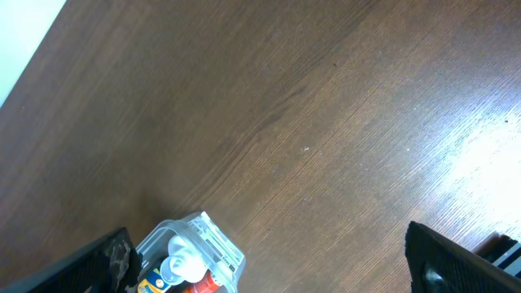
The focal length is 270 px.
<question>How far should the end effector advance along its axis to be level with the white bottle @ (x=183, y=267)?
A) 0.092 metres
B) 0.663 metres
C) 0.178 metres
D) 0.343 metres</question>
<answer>C</answer>
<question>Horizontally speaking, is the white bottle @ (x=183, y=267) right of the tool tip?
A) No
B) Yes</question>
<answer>A</answer>
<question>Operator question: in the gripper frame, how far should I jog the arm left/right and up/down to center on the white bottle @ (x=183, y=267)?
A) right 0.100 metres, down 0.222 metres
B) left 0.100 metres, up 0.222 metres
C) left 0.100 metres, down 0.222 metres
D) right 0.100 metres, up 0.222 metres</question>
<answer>C</answer>
